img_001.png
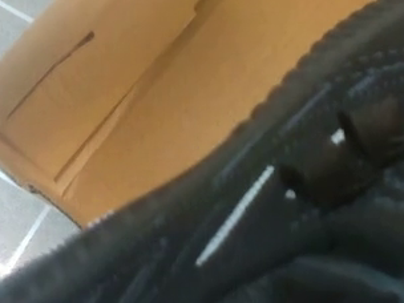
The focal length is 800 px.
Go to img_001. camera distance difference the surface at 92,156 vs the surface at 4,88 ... 117 millimeters
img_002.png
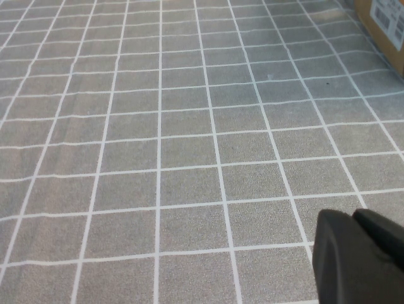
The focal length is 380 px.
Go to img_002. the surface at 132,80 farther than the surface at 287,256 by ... 157 millimeters
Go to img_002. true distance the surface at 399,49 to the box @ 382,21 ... 51 millimeters
